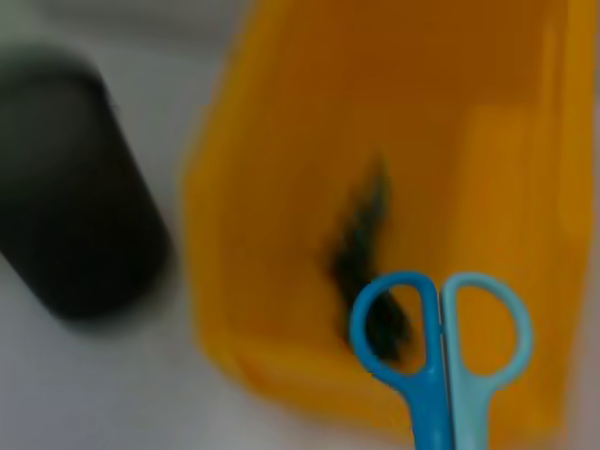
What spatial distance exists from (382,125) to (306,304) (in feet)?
0.442

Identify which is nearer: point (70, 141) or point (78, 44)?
point (70, 141)

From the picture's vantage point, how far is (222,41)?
0.463 m

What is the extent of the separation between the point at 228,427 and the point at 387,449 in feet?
0.237

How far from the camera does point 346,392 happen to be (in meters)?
0.275

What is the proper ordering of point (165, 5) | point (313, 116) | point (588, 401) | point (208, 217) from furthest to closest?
point (165, 5), point (313, 116), point (588, 401), point (208, 217)

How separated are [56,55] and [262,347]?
0.517ft

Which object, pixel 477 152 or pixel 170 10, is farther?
pixel 170 10

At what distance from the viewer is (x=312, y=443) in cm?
30.2

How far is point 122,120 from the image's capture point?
0.428 m

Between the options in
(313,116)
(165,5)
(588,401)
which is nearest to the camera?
(588,401)

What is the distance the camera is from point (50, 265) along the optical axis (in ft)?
1.072

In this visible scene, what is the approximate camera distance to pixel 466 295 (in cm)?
34.0

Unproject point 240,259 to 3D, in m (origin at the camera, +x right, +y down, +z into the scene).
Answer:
(-0.027, 0.016, 0.302)

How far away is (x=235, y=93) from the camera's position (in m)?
0.283

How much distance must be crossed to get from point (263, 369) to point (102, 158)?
11.9cm

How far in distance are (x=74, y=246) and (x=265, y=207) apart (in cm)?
9.3

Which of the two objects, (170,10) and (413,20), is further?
(170,10)

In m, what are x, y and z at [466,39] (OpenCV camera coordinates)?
(0.093, -0.104, 0.385)

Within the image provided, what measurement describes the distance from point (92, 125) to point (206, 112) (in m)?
0.135

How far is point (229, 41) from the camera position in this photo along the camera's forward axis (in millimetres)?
470

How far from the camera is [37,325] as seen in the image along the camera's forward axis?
35.2 cm

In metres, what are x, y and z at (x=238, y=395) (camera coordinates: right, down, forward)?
(-0.029, 0.081, 0.319)
